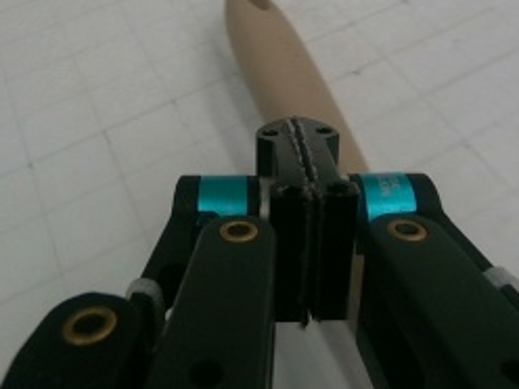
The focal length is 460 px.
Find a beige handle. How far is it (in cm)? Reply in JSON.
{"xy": [285, 82], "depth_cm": 11.5}
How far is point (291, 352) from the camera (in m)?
0.103
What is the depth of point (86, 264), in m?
0.121
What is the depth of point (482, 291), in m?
0.053
